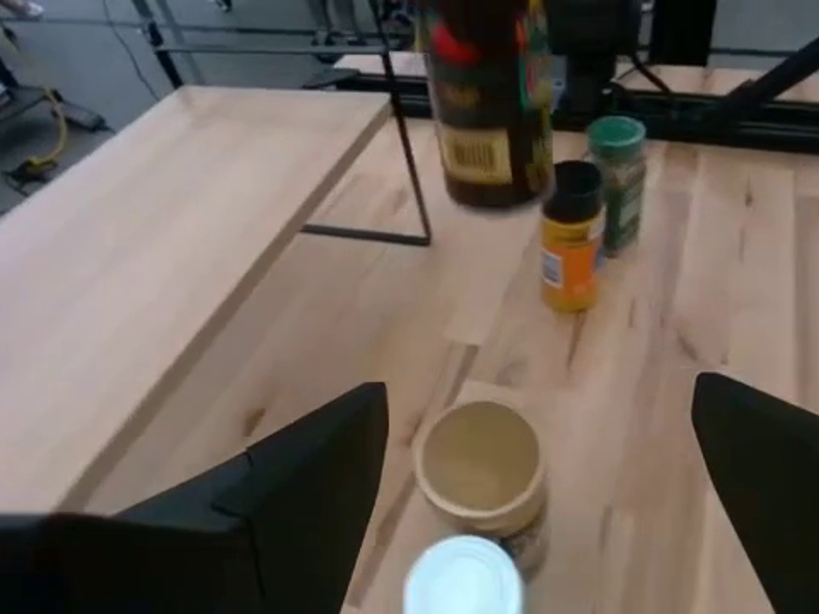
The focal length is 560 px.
The horizontal direction the green-lidded jar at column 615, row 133 must move in the image to reach the white lid at column 463, row 580 is left.
the white lid at column 463, row 580 is the destination; in depth from the camera, the green-lidded jar goes closer
In the image, the sideways direction toward the black lid at column 574, row 205 for the gripper is right.
Pushing the white lid at column 463, row 580 to the black lid at column 574, row 205 moves it, in depth from the camera, farther
In this shot, the vertical image direction of the white lid at column 463, row 580 with respect to the black lid at column 574, row 205 is down.
Toward the green-lidded jar, the white lid at column 463, row 580 must move in the image in this vertical direction: up.
